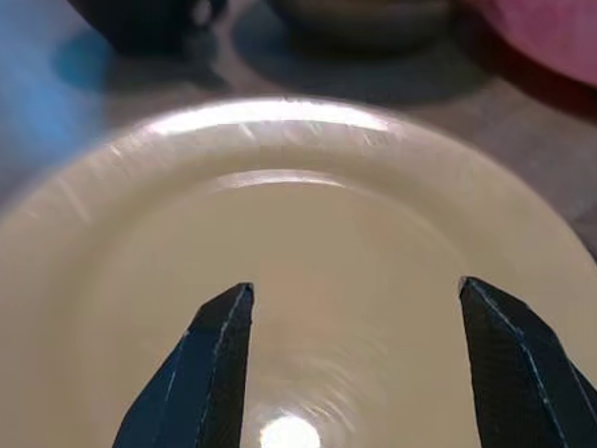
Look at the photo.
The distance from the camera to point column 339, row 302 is 7.3 in.
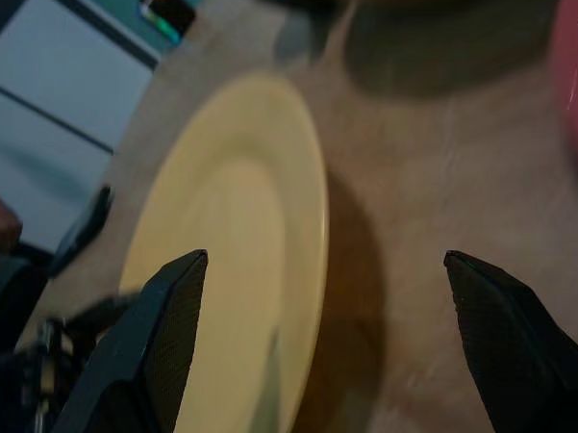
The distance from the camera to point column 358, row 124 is 7.3 in.
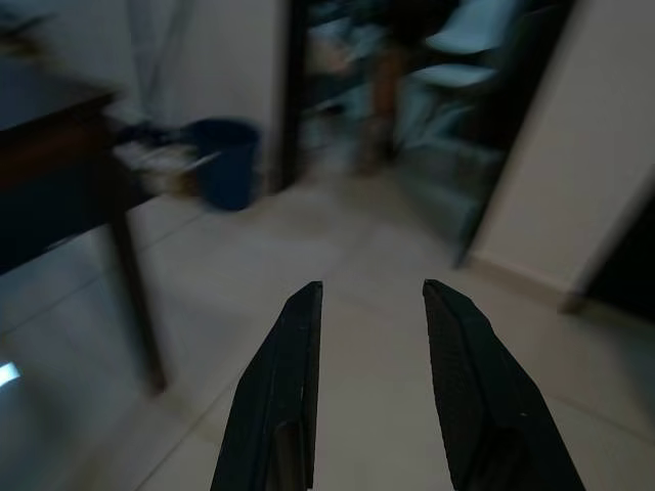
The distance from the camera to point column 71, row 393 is 34.9 in.
